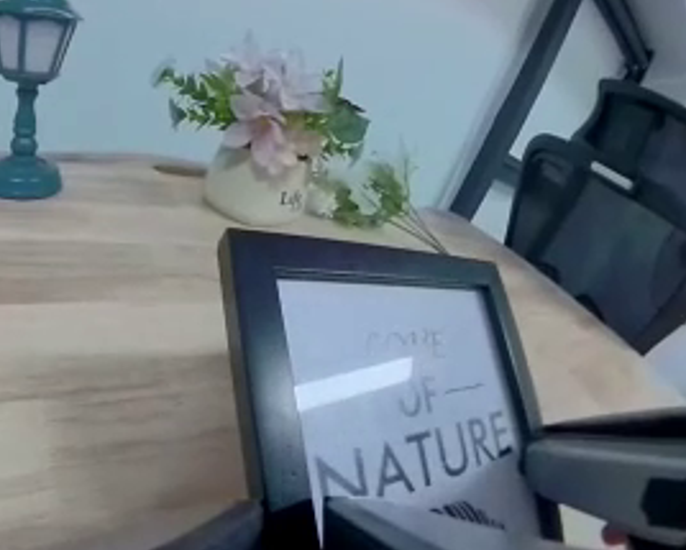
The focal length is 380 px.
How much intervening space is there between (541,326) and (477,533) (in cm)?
49.9

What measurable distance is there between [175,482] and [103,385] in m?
0.07

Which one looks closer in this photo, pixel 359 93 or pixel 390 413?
pixel 390 413

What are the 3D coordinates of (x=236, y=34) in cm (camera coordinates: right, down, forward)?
(-20.8, -51.0, 72.0)

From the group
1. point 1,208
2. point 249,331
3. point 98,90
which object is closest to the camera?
point 249,331

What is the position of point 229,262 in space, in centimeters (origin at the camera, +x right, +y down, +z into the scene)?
(-4.0, -0.5, 13.2)

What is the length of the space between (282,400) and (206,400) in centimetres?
9.9

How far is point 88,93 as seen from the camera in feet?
2.02

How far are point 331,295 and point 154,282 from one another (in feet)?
0.58

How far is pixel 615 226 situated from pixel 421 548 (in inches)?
31.48

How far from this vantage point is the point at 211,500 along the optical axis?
5.72 inches

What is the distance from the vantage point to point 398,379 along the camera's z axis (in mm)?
147

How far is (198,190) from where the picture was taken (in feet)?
1.42

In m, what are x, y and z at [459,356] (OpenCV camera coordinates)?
(0.053, 0.036, 0.170)

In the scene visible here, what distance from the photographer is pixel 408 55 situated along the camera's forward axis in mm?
978

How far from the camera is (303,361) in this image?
0.410 ft

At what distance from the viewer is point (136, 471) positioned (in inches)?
5.53

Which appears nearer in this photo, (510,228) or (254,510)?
(254,510)

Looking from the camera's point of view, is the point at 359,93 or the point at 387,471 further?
the point at 359,93

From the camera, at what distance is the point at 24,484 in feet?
0.36

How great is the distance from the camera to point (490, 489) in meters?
0.15

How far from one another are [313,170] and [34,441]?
381mm

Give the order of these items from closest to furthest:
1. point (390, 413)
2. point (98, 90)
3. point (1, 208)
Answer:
point (390, 413)
point (1, 208)
point (98, 90)
